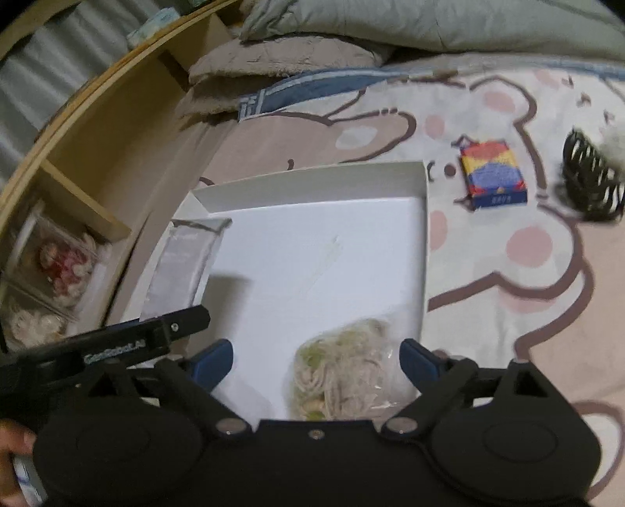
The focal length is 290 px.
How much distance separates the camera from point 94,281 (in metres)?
0.47

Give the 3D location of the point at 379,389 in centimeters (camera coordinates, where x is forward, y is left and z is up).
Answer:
(19.8, -4.4, -8.7)

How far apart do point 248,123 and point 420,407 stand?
553 mm

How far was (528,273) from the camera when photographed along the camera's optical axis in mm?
198

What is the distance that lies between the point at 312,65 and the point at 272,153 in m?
0.22

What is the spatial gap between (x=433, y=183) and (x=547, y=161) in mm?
144

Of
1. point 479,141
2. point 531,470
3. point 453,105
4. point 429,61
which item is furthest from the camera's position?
point 429,61

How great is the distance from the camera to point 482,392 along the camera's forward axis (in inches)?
2.97

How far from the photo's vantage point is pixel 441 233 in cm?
25.9

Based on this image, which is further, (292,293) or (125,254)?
(125,254)

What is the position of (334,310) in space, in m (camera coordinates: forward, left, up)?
(0.259, -0.014, -0.036)

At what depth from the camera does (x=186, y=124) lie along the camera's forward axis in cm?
71.8

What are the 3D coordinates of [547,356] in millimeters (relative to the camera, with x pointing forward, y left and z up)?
(159, -169, -63)

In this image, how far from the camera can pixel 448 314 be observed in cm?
21.5

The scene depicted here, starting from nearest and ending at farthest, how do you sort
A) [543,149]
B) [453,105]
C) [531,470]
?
[531,470] < [543,149] < [453,105]

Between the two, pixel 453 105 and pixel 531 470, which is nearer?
pixel 531 470

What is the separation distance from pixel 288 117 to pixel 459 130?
11.47 inches

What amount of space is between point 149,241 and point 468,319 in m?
0.53

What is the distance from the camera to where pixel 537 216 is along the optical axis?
0.708 feet

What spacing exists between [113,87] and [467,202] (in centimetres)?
96.0

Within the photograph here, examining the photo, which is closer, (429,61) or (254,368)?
(254,368)

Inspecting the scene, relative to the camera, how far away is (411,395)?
0.622 ft

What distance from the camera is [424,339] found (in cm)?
21.3
